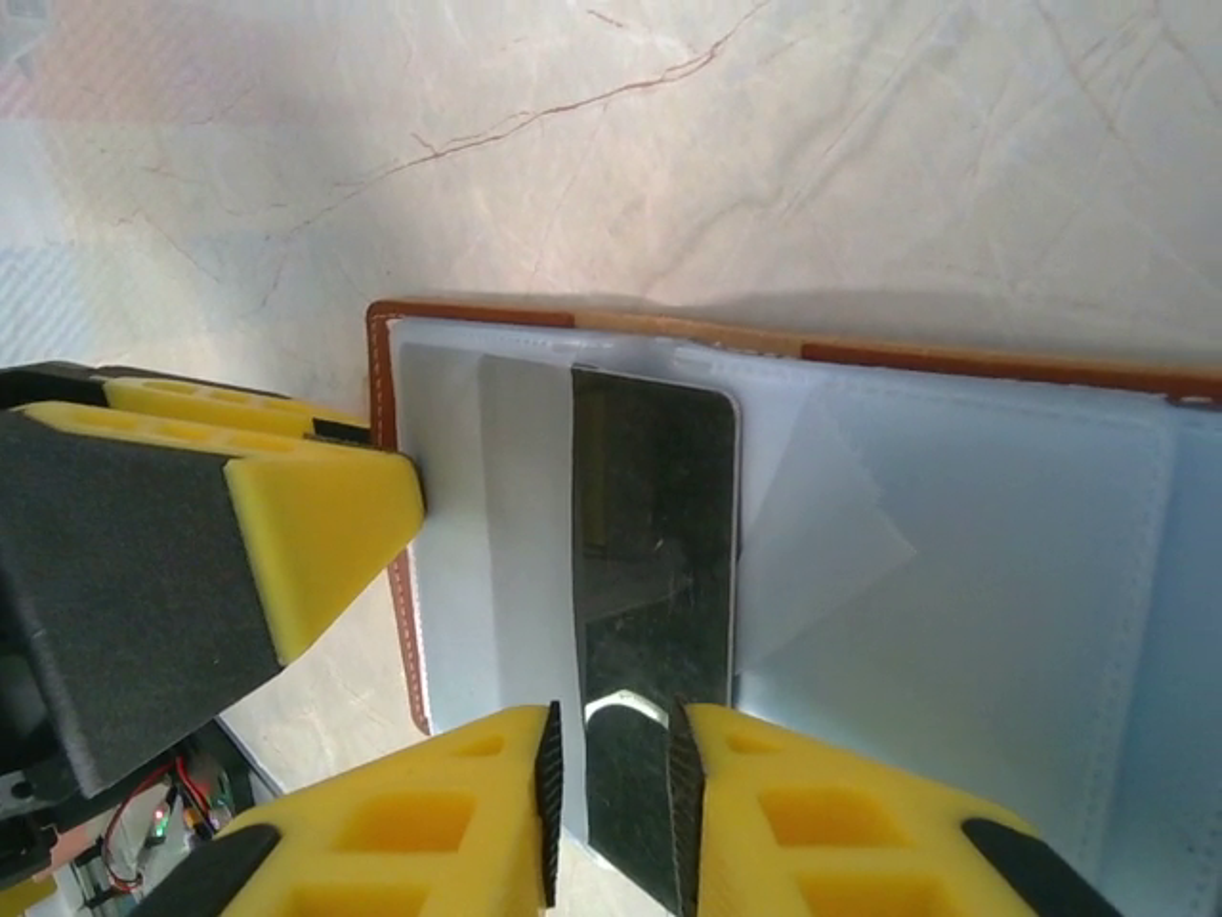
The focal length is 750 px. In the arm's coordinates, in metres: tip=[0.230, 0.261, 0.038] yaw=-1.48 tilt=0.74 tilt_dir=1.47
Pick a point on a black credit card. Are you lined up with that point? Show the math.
Black credit card: pixel (653, 518)
Spot straight below the gripper: (716, 666)
Offset right in the image ≈ -0.012 m
Offset up in the image ≈ 0.020 m
Image right, in the arm's axes = (cos(yaw), sin(yaw)) = (cos(-1.48), sin(-1.48)) = (0.091, -0.996)
Image up, in the arm's axes = (-sin(yaw), cos(yaw)) = (0.996, 0.091)
Move = offset right × image right + offset up × image up = -0.012 × (0.091, -0.996) + 0.020 × (0.996, 0.091) = (0.019, 0.014) m
Goal = tip + move = (0.230, 0.261) + (0.019, 0.014) = (0.249, 0.275) m
Distance to move = √(0.019² + 0.014²) = 0.024 m
Lined up (within 0.02 m)? 0.024 ≥ 0.02, so no
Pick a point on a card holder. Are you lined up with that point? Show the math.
Card holder: pixel (955, 554)
Spot straight below the gripper: (716, 666)
Offset right in the image ≈ 0.030 m
Offset up in the image ≈ 0.026 m
Image right, in the arm's axes = (cos(yaw), sin(yaw)) = (cos(-1.48), sin(-1.48)) = (0.091, -0.996)
Image up, in the arm's axes = (-sin(yaw), cos(yaw)) = (0.996, 0.091)
Move = offset right × image right + offset up × image up = 0.030 × (0.091, -0.996) + 0.026 × (0.996, 0.091) = (0.029, -0.028) m
Goal = tip + move = (0.230, 0.261) + (0.029, -0.028) = (0.259, 0.233) m
Distance to move = √(0.029² + (-0.028)²) = 0.040 m
Lined up (within 0.02 m)? 0.040 ≥ 0.02, so no
